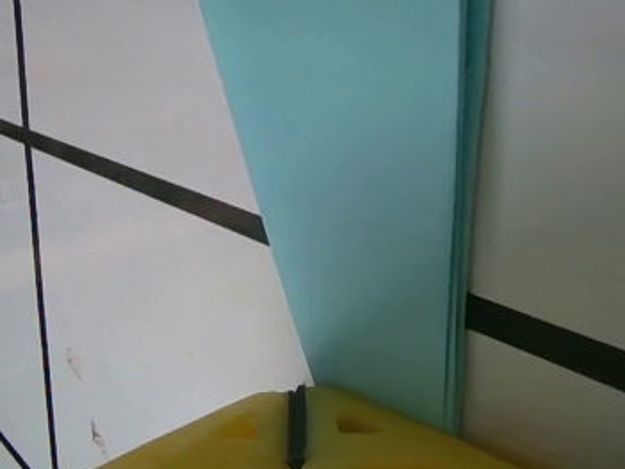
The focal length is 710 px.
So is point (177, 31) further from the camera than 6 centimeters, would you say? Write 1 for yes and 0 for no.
1

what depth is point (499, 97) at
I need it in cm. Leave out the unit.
6.9

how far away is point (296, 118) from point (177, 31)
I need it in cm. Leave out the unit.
3.2

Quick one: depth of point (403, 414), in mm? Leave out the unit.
86

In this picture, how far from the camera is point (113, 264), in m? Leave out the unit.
0.138

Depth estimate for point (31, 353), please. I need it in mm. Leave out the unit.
182

